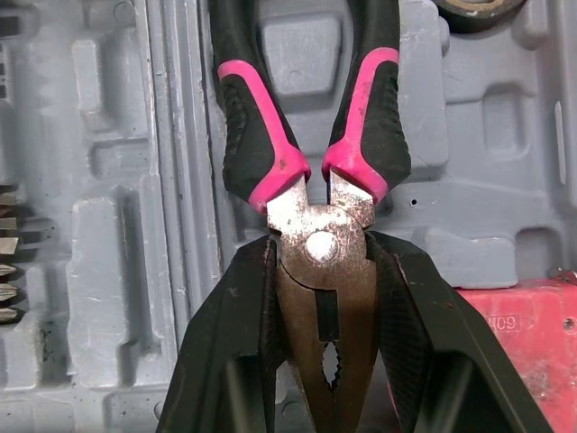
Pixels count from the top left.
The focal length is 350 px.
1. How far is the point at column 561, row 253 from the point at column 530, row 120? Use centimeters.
4.4 centimeters.
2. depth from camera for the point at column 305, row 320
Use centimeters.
8.3 centimeters.
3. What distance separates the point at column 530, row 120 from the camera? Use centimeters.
11.3 centimeters.
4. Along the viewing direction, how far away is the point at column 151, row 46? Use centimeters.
10.9 centimeters.
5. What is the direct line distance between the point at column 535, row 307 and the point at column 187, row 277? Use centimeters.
10.6 centimeters.
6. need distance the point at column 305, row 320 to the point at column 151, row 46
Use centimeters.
9.4 centimeters.
